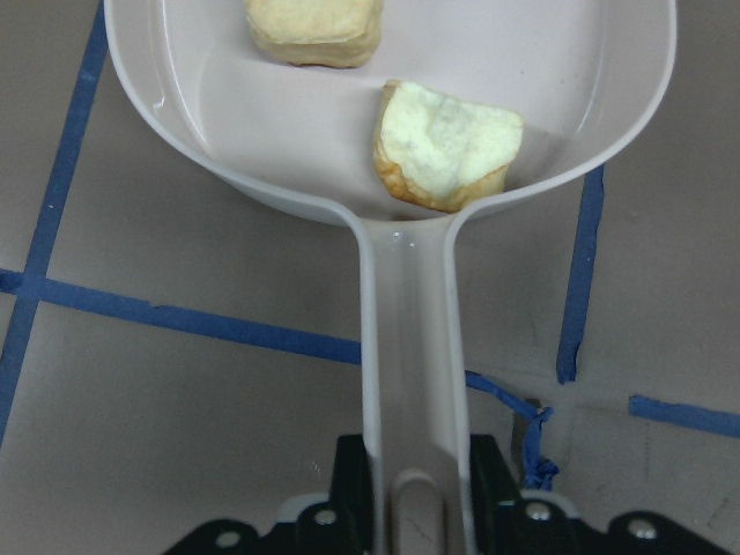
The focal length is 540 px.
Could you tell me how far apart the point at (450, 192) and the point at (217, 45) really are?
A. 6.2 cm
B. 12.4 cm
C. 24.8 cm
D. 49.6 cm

B

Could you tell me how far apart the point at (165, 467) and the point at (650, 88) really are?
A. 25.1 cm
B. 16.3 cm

A

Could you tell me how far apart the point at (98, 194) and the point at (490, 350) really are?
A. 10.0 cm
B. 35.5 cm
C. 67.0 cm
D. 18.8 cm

D

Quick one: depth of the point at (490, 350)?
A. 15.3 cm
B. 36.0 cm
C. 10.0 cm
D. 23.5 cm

D

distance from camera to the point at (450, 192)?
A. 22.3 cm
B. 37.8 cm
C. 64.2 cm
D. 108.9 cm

A

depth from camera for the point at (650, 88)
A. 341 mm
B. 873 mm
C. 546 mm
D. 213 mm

D

